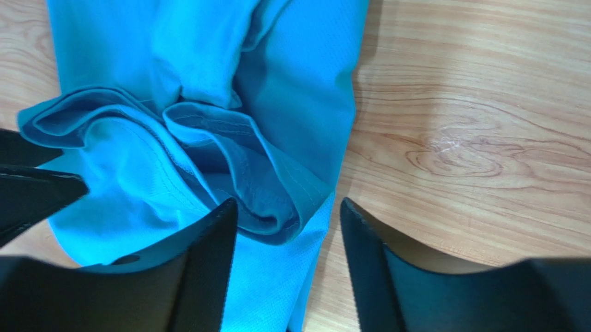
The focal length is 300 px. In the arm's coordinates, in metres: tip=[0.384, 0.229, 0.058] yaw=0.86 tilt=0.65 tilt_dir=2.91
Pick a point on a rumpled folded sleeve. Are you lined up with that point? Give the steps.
Rumpled folded sleeve: at (271, 201)
Going straight down, the gripper lands at: (291, 198)
Gap right in the image ≈ -0.011 m
Gap up in the image ≈ -0.003 m
Image right, in the arm's axes = (cos(yaw), sin(yaw)) = (cos(0.86), sin(0.86)) = (0.652, 0.758)
Image up, in the arm's axes = (-sin(yaw), cos(yaw)) = (-0.758, 0.652)
Move = gap right × image right + gap up × image up = -0.011 × (0.652, 0.758) + (-0.003) × (-0.758, 0.652) = (-0.005, -0.010) m
New position = tip + move = (0.384, 0.229) + (-0.005, -0.010) = (0.379, 0.219) m
Distance to move = √((-0.005)² + (-0.010)²) = 0.011 m
Lined up (within 0.02 m)? 0.011 < 0.02, so yes
